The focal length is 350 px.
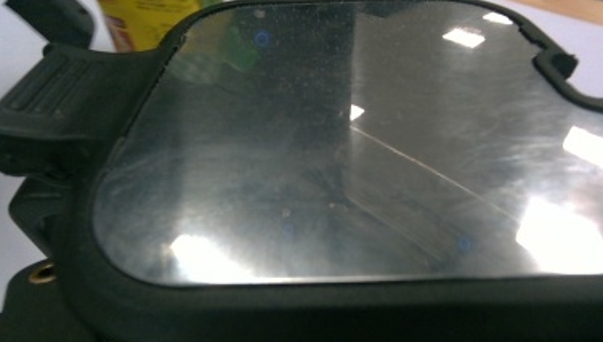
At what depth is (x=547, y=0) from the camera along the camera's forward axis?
0.297 meters

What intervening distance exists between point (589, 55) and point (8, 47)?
464mm

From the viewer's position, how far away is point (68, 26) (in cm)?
14.6

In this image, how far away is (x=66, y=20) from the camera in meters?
0.145

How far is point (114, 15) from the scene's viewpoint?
221 mm

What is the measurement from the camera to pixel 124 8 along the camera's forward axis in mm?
215

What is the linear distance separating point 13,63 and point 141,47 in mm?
153

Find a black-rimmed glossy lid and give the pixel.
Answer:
(361, 135)

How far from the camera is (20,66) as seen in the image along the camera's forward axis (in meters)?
0.298

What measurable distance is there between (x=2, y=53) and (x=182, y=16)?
0.697ft

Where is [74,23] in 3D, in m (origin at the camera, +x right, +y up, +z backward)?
(-0.093, 0.061, -0.145)

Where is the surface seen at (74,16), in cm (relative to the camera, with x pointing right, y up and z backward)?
(-9.3, 6.4, -14.5)

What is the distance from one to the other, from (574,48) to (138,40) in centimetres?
29.0

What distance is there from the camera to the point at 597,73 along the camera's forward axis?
20.8 centimetres

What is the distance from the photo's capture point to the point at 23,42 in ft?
1.062
